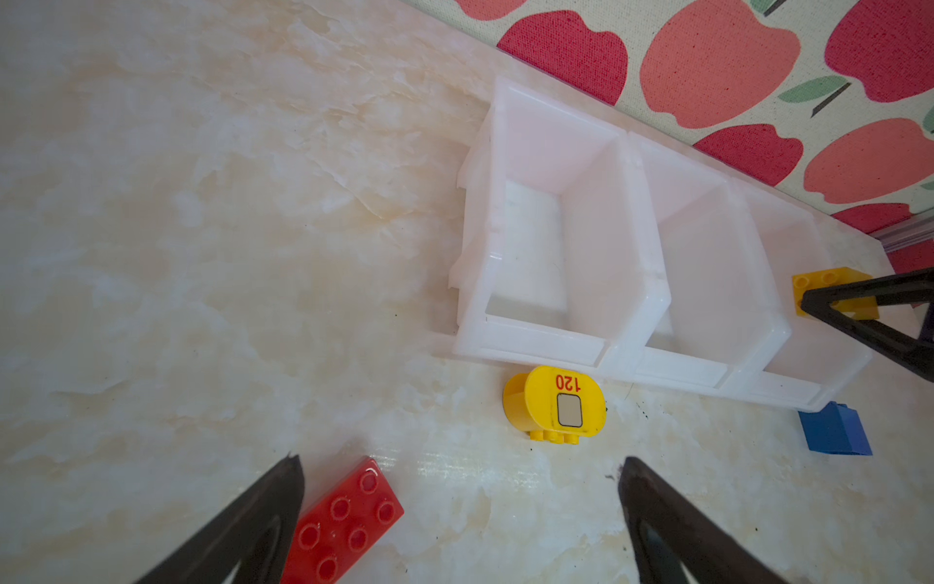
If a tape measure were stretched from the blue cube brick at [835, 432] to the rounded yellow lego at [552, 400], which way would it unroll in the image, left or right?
Left.
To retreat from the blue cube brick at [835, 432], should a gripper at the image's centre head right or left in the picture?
Left.
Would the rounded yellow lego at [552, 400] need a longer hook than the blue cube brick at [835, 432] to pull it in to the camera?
No.
